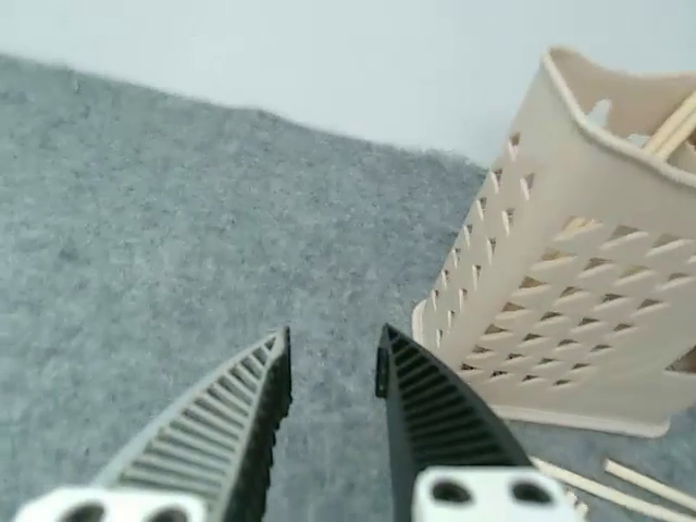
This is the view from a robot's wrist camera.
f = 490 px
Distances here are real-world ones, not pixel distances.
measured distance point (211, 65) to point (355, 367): 31.2 cm
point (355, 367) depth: 25.7 cm
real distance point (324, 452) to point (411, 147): 29.8 cm
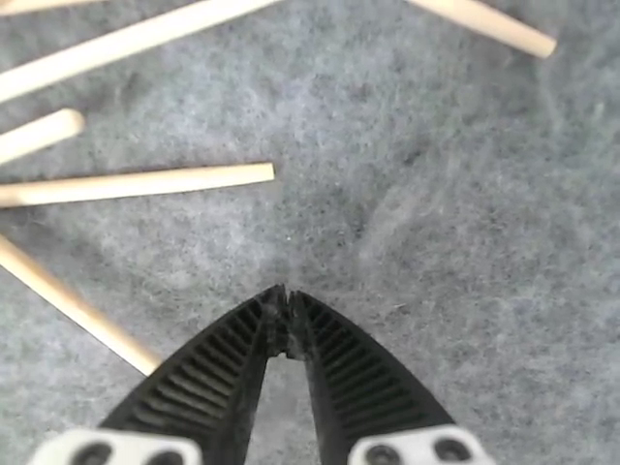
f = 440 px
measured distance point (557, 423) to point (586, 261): 5.4 cm
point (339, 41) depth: 10.9 cm
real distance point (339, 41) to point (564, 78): 5.8 cm
